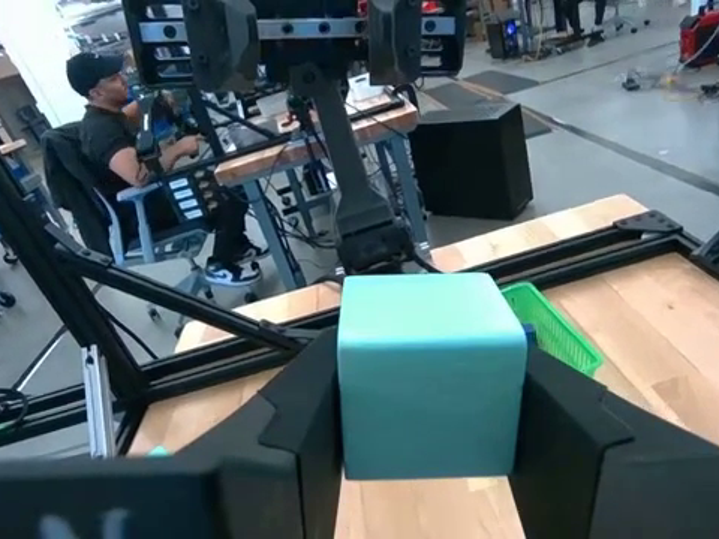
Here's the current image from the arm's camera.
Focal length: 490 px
* **camera range to the surface at column 544, row 27:** 553 cm
* **the person at column 104, row 144 to the pale mint green block at column 433, row 373 straight line:** 216 cm
* **measured depth of the person at column 104, row 144:** 192 cm
* **the surface at column 409, row 328 to the surface at column 3, row 35 dist:** 541 cm
* **measured depth of the surface at column 673, row 333:** 48 cm
* **the surface at column 114, row 157 depth from viewpoint:** 191 cm
* **closer to camera (the surface at column 463, row 208 vs the pale mint green block at column 433, row 373):** the pale mint green block at column 433, row 373
